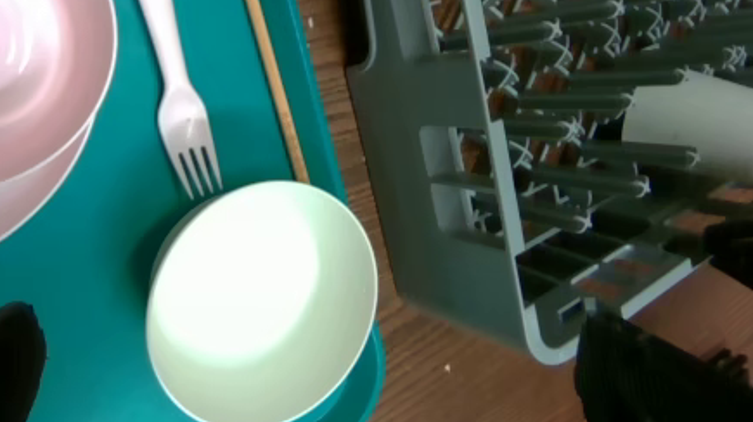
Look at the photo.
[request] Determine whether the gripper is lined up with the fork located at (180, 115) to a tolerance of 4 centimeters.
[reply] no
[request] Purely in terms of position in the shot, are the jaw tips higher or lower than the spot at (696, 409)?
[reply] The jaw tips are higher in the shot.
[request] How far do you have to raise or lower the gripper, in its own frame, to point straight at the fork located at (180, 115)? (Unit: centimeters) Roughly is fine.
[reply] The up/down move of the end effector in its own frame that lines it up with the fork located at (180, 115) is 4 centimeters down.
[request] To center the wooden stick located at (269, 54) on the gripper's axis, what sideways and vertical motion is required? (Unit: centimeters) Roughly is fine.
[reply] Move the gripper 2 centimeters left and 2 centimeters down.
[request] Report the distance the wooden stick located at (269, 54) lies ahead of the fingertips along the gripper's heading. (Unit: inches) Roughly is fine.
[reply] About 9 inches, forward only.
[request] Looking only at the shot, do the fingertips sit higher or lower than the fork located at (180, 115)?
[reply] In the shot, the fingertips appear lower than the fork located at (180, 115).
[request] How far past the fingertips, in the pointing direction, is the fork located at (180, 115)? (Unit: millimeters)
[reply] Around 184 millimeters forward.
